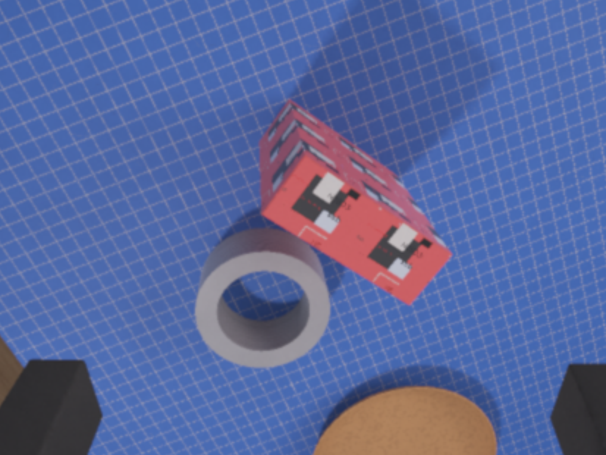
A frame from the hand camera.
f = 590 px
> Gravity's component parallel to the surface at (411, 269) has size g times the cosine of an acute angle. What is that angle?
90°
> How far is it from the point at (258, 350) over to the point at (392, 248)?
7.9 inches
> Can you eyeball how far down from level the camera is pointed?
66°
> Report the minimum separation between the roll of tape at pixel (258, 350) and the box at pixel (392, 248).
2.0 inches
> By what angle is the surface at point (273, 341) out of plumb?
1°
